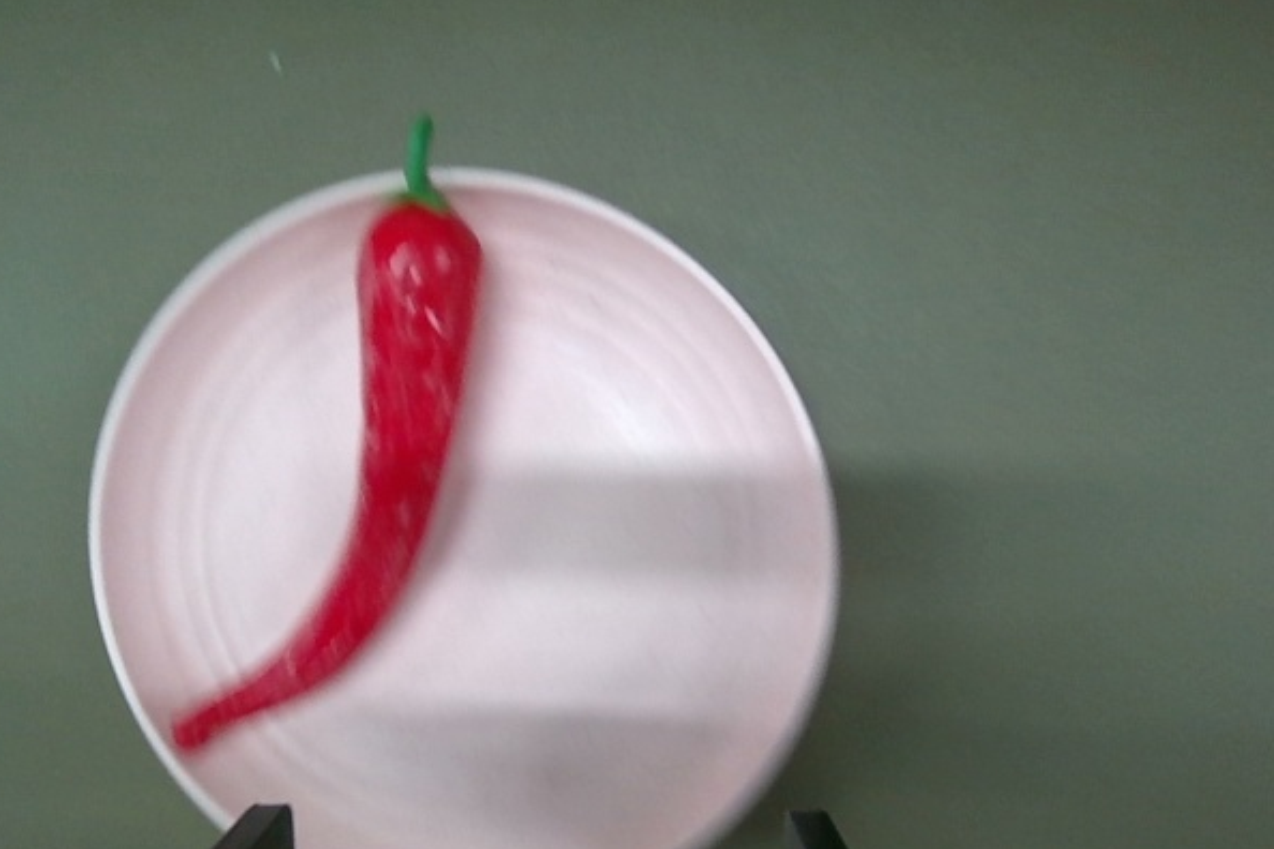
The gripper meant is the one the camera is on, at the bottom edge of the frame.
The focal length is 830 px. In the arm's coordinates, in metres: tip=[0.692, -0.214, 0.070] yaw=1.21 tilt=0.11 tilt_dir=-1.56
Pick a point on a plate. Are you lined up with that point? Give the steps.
Plate: at (590, 678)
Going straight down, the gripper lands at: (582, 704)
Error right in the image ≈ 0.003 m
Error up in the image ≈ 0.007 m
Image right, in the arm's axes = (cos(yaw), sin(yaw)) = (cos(1.21), sin(1.21)) = (0.353, 0.936)
Image up, in the arm's axes = (-sin(yaw), cos(yaw)) = (-0.936, 0.353)
Move = error right × image right + error up × image up = 0.003 × (0.353, 0.936) + 0.007 × (-0.936, 0.353) = (-0.005, 0.005) m
Goal = tip + move = (0.692, -0.214) + (-0.005, 0.005) = (0.687, -0.209) m
Length of the move = √((-0.005)² + 0.005²) = 0.007 m
Lined up (within 0.02 m)? 0.007 < 0.02, so yes
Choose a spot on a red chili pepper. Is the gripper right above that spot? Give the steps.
Red chili pepper: at (419, 256)
Going straight down, the gripper lands at: (582, 704)
Error right in the image ≈ -0.035 m
Error up in the image ≈ 0.119 m
Image right, in the arm's axes = (cos(yaw), sin(yaw)) = (cos(1.21), sin(1.21)) = (0.353, 0.936)
Image up, in the arm's axes = (-sin(yaw), cos(yaw)) = (-0.936, 0.353)
Move = error right × image right + error up × image up = -0.035 × (0.353, 0.936) + 0.119 × (-0.936, 0.353) = (-0.124, 0.009) m
Goal = tip + move = (0.692, -0.214) + (-0.124, 0.009) = (0.568, -0.205) m
Length of the move = √((-0.124)² + 0.009²) = 0.124 m
Lined up (within 0.02 m)? 0.124 ≥ 0.02, so no
